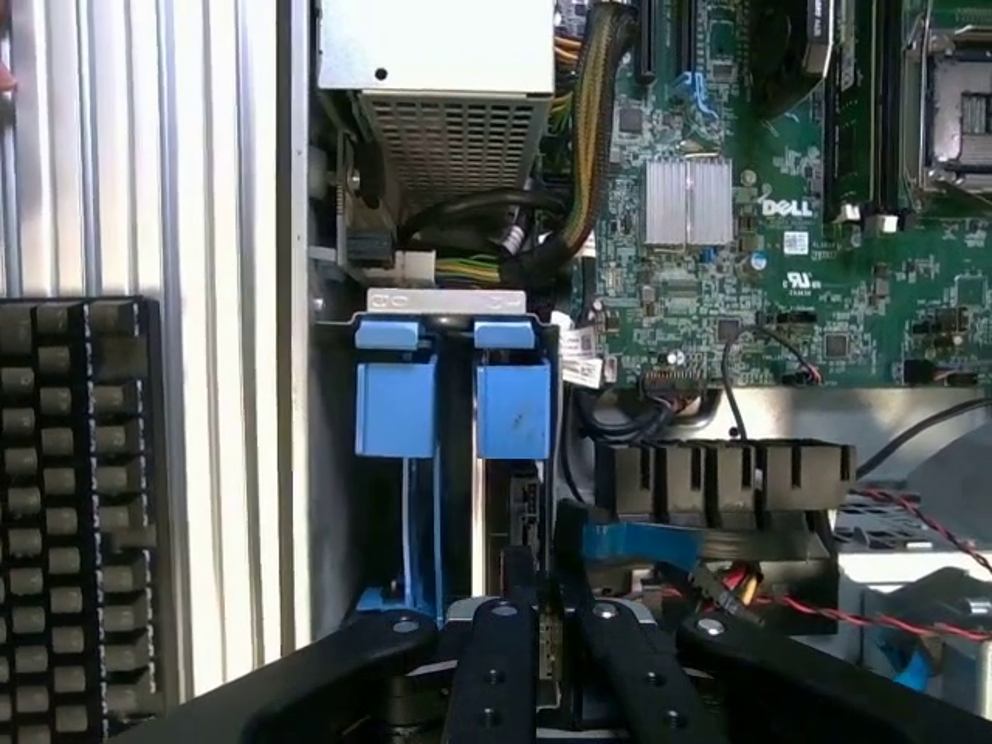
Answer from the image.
To pick up the silver heatsink seen at (687,192), how wide is it across?
Options: 63 mm | 44 mm
44 mm
Give me the range from the camera to the green motherboard.
Options: 320 mm | 214 mm | 143 mm | 96 mm
320 mm
